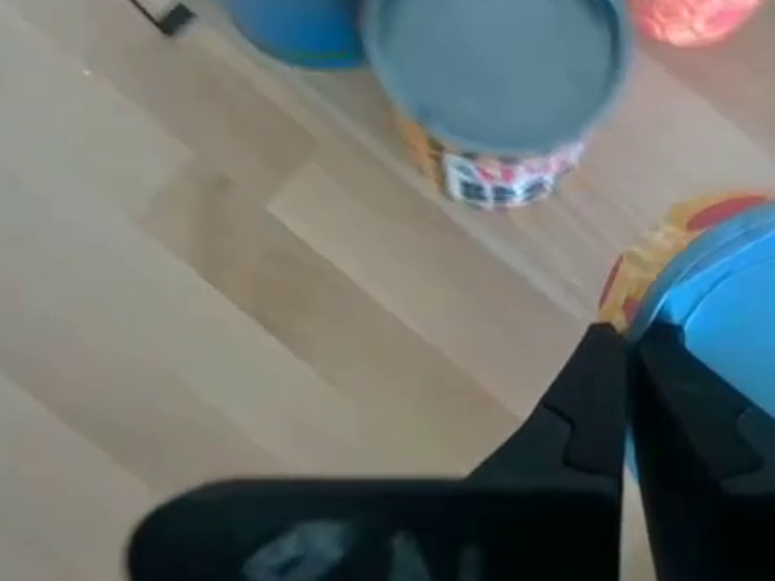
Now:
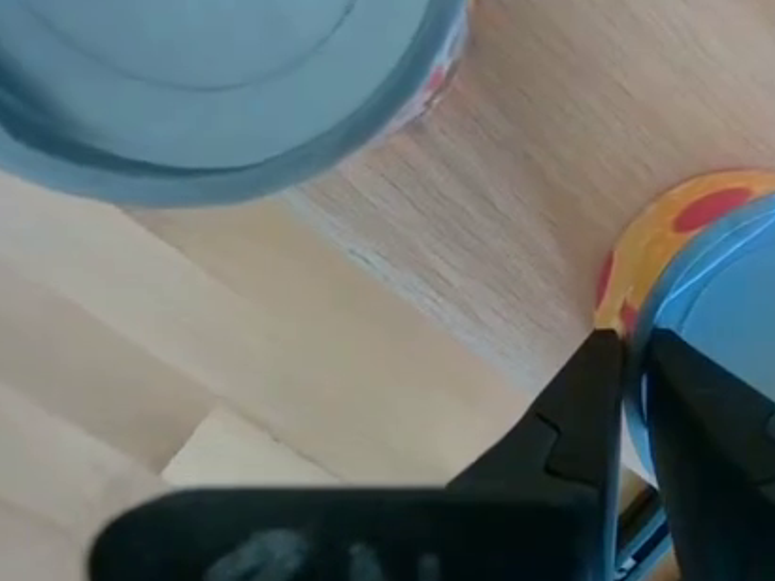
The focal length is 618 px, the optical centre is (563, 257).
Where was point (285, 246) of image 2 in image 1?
[382, 354]
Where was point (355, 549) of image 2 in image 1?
on the gripper
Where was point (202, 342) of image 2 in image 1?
[303, 439]
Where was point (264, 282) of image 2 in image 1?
[362, 384]
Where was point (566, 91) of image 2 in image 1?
[634, 167]
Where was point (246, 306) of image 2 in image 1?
[344, 406]
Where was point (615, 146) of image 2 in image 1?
[665, 199]
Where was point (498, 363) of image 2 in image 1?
hidden
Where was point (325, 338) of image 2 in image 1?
[407, 435]
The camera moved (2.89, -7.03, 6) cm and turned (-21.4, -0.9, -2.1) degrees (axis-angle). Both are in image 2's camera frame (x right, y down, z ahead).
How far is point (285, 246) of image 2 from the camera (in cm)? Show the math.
Match in image 1: (382, 354)
Lens distortion: small
With the camera's turn undone = (382, 354) rotated by (21.4, 0.9, 2.1) degrees = (391, 114)
Shift in y = 114 - 246 = -132 px
Pixels from centre = 114 - 257 = -143 px
Depth = (focal length * move down - pixels from centre * move ahead) / shift = (618 * (-7.03) - (-143) * 6) / (-132) = (-4344.54 - (-858)) / (-132) = -3486.54 / (-132) = 26.4 cm
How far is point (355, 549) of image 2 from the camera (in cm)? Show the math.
Match in image 1: it moves with the camera, so can't triangulate
Estimated depth: about 3.5 cm
